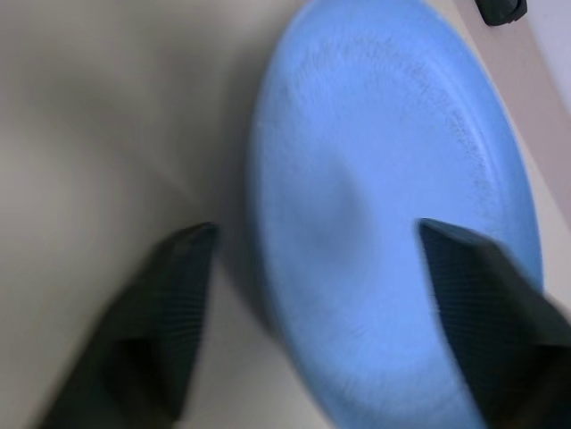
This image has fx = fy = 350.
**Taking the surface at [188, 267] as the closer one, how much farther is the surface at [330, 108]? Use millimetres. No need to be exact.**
About 74 mm.

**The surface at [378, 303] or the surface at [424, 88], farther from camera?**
The surface at [424, 88].

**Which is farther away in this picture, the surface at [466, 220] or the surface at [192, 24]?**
The surface at [466, 220].

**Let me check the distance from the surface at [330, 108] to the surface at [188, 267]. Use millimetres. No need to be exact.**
About 101 mm.

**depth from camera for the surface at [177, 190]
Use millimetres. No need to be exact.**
About 103 mm.

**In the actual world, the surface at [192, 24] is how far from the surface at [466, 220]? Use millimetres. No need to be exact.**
About 170 mm.

